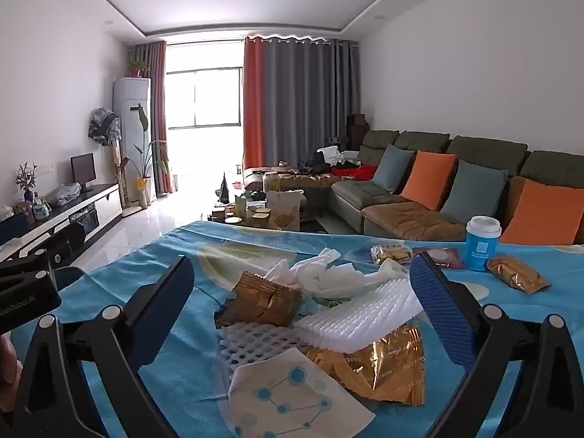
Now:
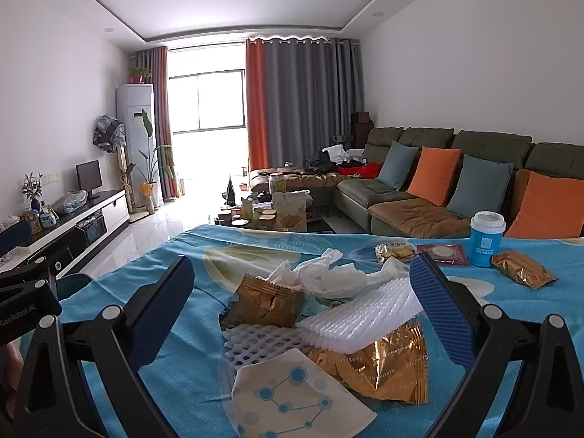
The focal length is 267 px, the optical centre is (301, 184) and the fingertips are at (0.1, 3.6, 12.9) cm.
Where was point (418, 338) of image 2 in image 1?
[415, 339]
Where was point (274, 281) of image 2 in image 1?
[272, 279]
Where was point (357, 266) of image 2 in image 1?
[355, 266]
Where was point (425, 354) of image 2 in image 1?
[423, 356]
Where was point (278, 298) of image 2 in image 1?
[276, 297]
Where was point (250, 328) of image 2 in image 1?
[246, 327]
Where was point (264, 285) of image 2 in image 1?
[262, 283]
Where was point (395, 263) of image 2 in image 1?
[392, 264]
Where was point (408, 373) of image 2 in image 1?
[405, 374]
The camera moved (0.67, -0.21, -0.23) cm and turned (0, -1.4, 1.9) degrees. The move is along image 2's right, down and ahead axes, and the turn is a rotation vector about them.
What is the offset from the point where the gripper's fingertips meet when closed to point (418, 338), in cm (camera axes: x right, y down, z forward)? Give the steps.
In image 1: (415, 339)
Lens distortion: too large to triangulate
Depth: about 18.7 cm
Right of the camera: about 10.2 cm
Down from the camera: about 13.3 cm
Offset = (right, down, depth) - fingertips = (10.2, 13.3, 18.7) - (0.1, 3.6, 12.9) = (10.1, 9.7, 5.8) cm
Between the fingers? no
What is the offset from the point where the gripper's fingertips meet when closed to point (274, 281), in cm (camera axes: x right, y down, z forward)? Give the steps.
In image 1: (272, 279)
Lens distortion: small
With the camera's turn undone = (272, 279) rotated by (0, 1.4, -1.9) degrees = (282, 280)
Parallax in x = 282 - 274 = 8 px, too small to triangulate
Depth: about 24.1 cm
Right of the camera: about -2.6 cm
Down from the camera: about 9.2 cm
Offset = (right, down, depth) - fingertips = (-2.6, 9.2, 24.1) - (0.1, 3.6, 12.9) = (-2.7, 5.6, 11.2) cm
Between the fingers? no
